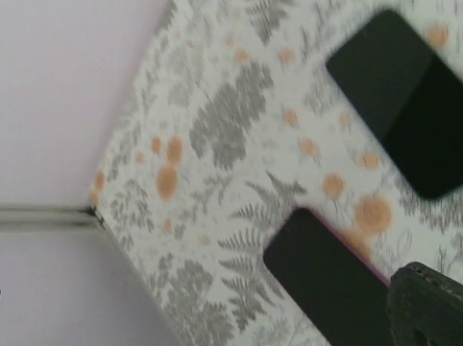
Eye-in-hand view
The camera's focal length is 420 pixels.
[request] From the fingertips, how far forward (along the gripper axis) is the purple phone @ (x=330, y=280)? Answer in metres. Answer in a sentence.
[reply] Only counting the approach direction, the purple phone @ (x=330, y=280) is forward of the fingertip plane by 0.184 m.
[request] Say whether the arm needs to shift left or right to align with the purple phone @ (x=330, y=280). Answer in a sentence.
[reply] With the gripper as reference, the purple phone @ (x=330, y=280) sits to the right.
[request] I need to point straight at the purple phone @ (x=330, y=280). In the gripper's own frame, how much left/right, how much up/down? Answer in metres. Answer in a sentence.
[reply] To center the purple phone @ (x=330, y=280) on the tool axis, the gripper moves 0.114 m to the right and 0.173 m down.
